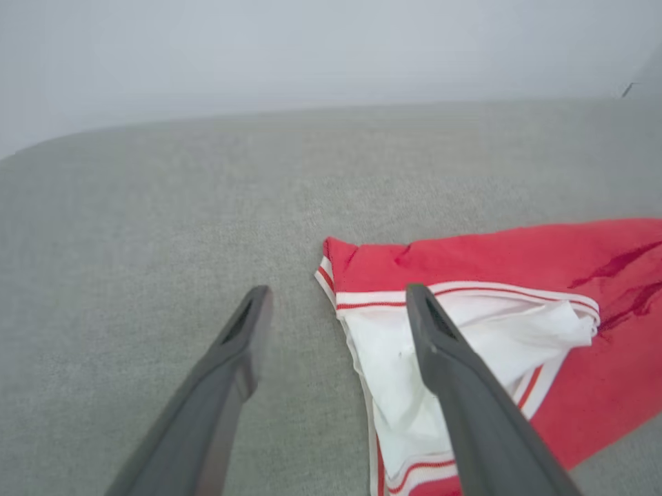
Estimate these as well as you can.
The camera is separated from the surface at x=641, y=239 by 247 millimeters.
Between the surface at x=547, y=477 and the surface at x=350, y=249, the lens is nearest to the surface at x=547, y=477.
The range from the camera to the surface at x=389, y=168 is 317 millimeters.
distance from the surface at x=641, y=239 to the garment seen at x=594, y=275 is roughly 55 millimeters
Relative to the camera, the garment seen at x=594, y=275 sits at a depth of 240 millimeters.
